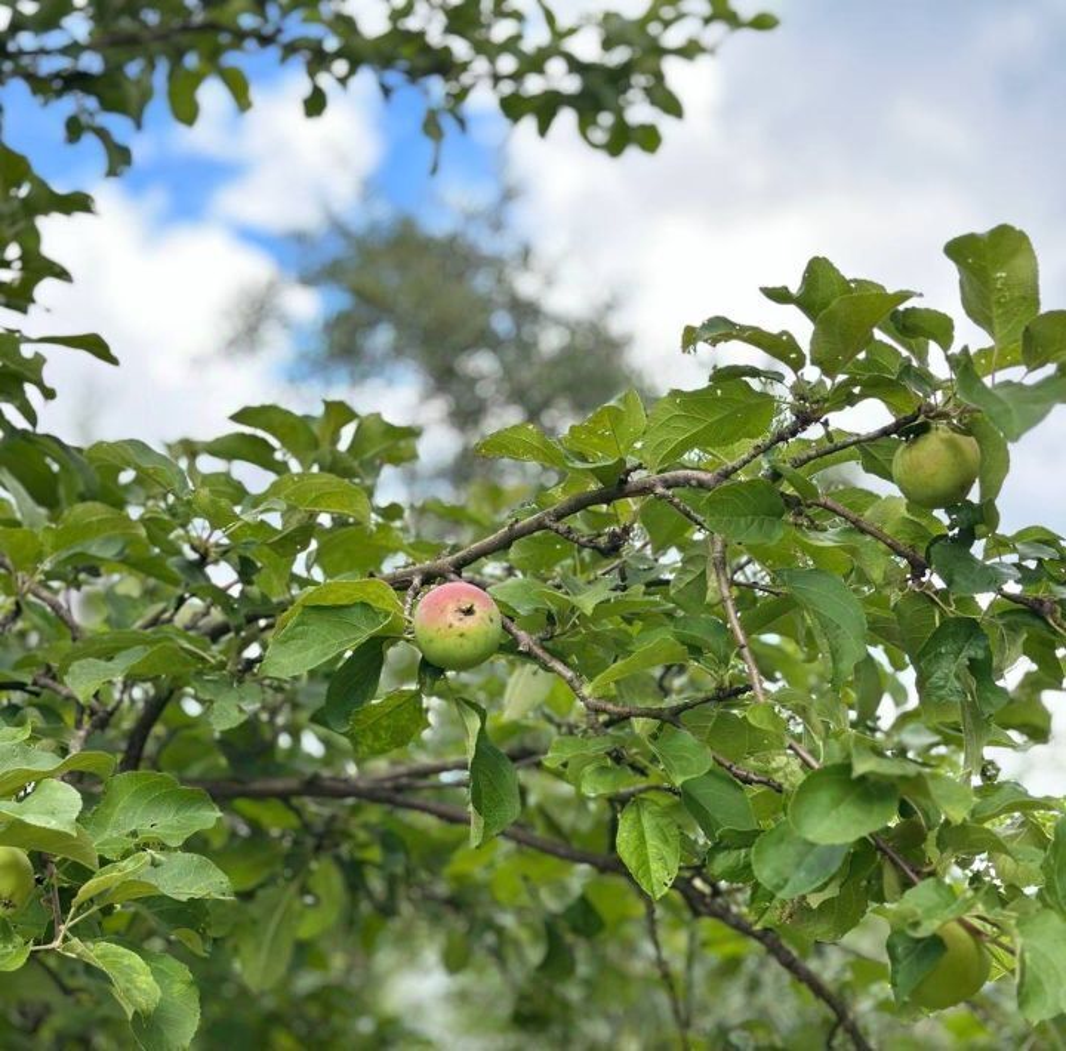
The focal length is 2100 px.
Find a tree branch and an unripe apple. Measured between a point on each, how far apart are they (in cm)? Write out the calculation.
Tree branch: at (592, 502), depth ≈ 121.1 cm
Unripe apple: at (937, 468), depth ≈ 111.6 cm
Gap across the image ≈ 18.1 cm
Depth gap = 121.1 − 111.6 = 9.5 cm
Distance = √(gap across the image² + depth gap²) = √(18.1² + 9.5²) = 20.4 cm
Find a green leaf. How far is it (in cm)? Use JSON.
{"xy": [157, 880], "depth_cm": 111.1}
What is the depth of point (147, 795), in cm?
115.1
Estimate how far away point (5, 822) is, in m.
1.03
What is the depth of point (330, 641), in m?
1.15
